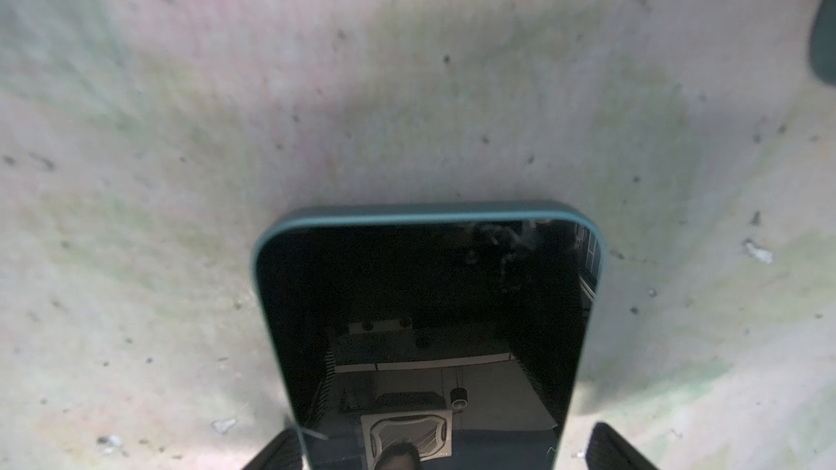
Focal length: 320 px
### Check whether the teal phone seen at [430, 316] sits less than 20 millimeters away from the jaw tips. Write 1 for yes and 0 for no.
0

